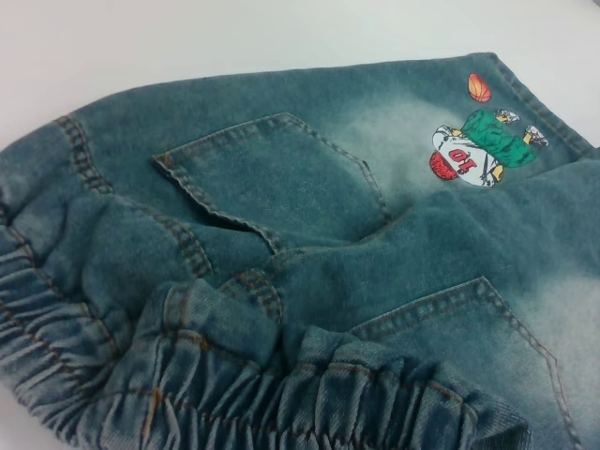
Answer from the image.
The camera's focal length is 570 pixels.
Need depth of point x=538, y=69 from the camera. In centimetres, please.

59.2

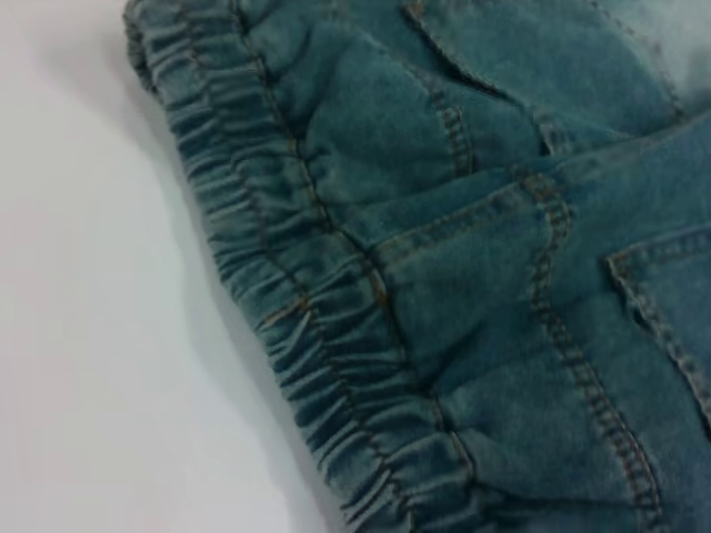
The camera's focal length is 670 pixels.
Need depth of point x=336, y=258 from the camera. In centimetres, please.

21.6

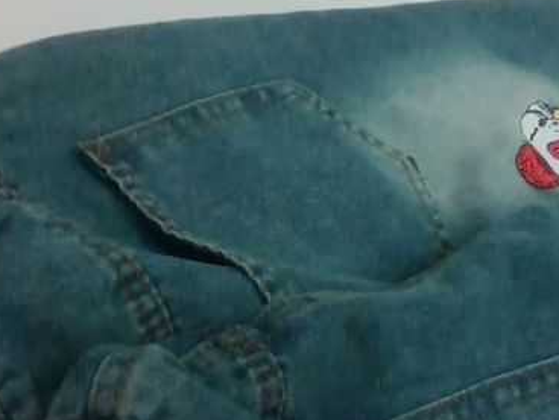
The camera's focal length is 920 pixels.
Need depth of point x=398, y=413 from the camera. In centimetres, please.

29.1

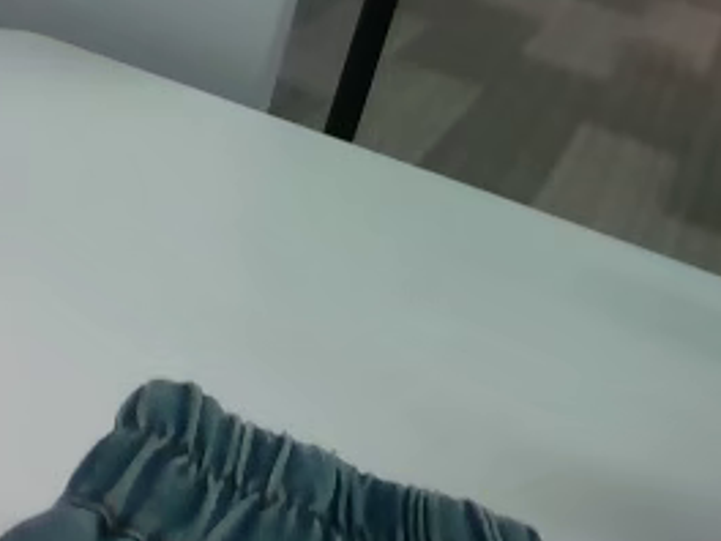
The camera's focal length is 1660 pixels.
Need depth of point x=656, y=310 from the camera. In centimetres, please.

73.2

